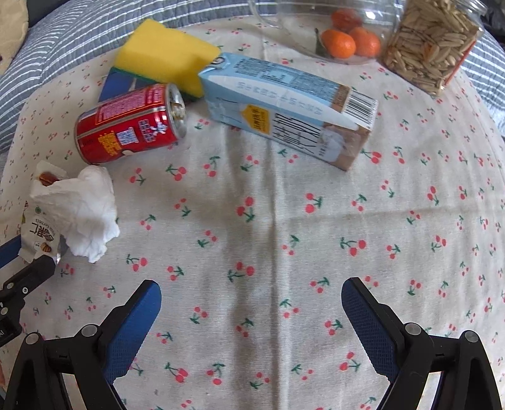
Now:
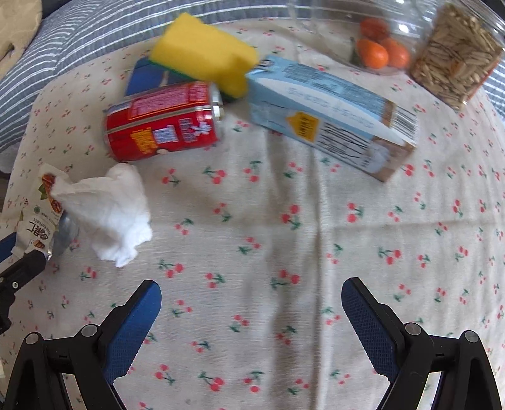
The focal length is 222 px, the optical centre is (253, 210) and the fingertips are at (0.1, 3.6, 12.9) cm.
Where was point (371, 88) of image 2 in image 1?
[335, 77]
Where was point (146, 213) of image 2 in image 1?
[113, 211]
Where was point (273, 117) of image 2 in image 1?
[228, 113]
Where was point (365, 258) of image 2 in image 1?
[325, 249]
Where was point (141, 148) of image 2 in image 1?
[108, 150]
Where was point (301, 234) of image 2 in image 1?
[256, 226]
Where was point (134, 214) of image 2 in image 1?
[101, 212]
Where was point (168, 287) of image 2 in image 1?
[134, 280]
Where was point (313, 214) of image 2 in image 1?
[268, 206]
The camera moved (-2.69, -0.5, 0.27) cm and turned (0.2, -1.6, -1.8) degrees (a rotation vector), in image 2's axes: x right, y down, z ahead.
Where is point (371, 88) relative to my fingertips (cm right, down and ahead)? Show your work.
Same point in image 1: (335, 77)
Lens distortion: too large to triangulate
Depth ≈ 17.2 cm
Right of the camera ≈ 11.6 cm
Down from the camera ≈ -12.1 cm
Offset = (right, down, depth) − fingertips = (11.6, -12.1, 17.2) − (0.1, 3.6, 12.9) = (11.5, -15.7, 4.3) cm
Between the fingers? no
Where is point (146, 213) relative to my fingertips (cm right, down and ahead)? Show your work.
Same point in image 1: (113, 211)
Lens distortion: too large to triangulate
Depth ≈ 14.4 cm
Right of the camera ≈ -7.5 cm
Down from the camera ≈ 0.2 cm
Offset = (right, down, depth) − fingertips = (-7.5, 0.2, 14.4) − (0.1, 3.6, 12.9) = (-7.6, -3.4, 1.5) cm
Between the fingers? no
